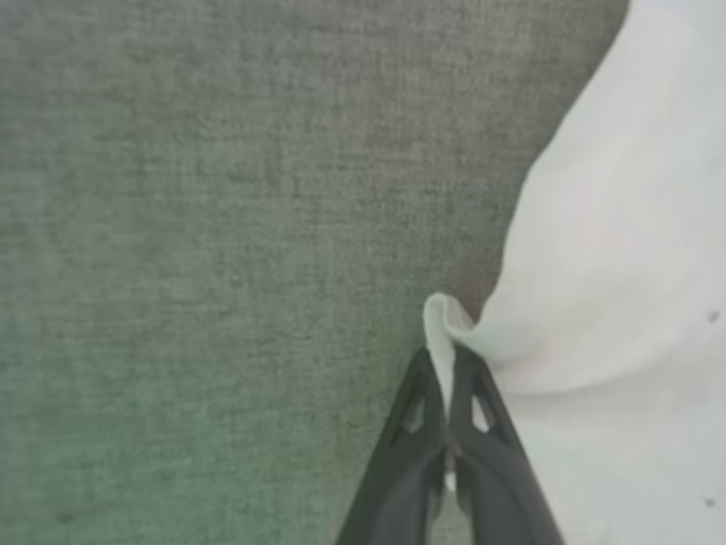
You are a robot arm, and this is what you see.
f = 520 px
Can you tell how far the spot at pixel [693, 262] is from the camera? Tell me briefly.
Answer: 9.3cm or so.
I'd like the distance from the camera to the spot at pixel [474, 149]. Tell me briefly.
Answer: Estimated at 9.2cm.
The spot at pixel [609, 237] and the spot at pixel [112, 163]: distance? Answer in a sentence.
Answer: The distance is about 8.4cm.
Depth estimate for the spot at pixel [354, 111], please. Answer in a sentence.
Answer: That's 9.0cm.
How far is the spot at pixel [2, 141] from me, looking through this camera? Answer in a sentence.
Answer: That's 8.7cm.
